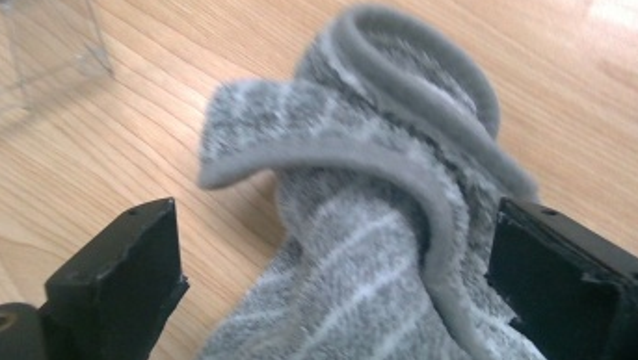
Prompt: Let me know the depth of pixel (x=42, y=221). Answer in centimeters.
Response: Approx. 17.4 centimeters.

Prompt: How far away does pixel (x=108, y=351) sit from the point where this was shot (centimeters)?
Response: Approx. 6.2 centimeters.

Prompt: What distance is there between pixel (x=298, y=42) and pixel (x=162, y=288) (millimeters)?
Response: Approx. 153 millimeters.

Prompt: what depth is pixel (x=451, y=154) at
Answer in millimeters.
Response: Approx. 128 millimeters.

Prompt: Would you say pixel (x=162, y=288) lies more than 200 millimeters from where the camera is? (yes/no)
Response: No.

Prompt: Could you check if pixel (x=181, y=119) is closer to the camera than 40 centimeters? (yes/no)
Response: Yes.

